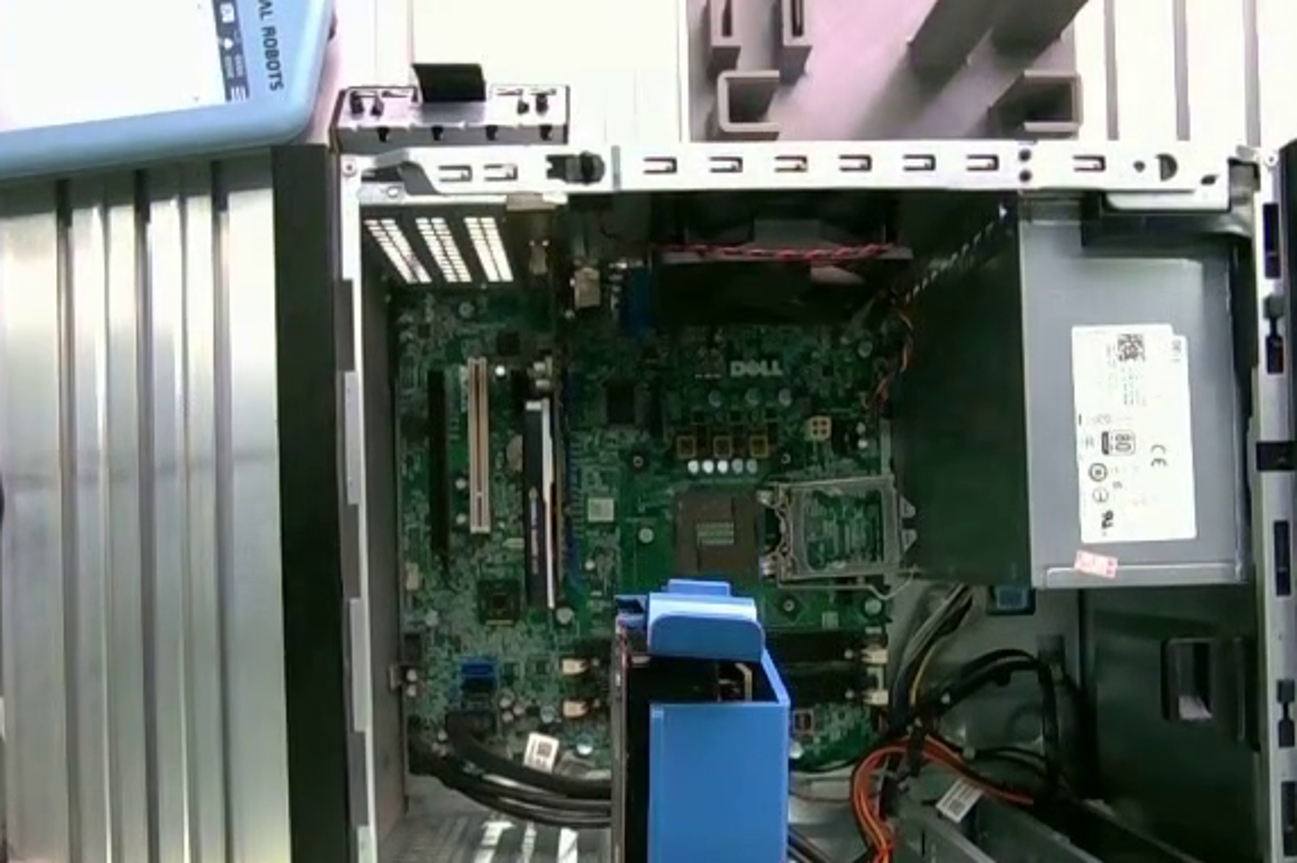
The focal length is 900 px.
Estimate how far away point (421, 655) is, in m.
0.441
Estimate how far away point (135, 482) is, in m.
0.461
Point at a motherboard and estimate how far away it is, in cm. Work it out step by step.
Pixel: (591, 459)
Edges: (400, 528), (902, 518)
Apparent size = √((902 - 400)² + (528 - 518)²) = 502 px
Real size ≈ 24.7 cm
Depth = focal length × real size / apparent size = 900 × 24.7 / 502 = 44.3 cm
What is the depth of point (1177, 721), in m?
0.322
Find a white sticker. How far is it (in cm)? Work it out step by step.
Pixel: (1130, 369)
Edges: (1128, 325), (1139, 540)
Apparent size = √((1139 - 1128)² + (540 - 325)²) = 215 px
Real size ≈ 7.8 cm
Depth = focal length × real size / apparent size = 900 × 7.8 / 215 = 32.7 cm
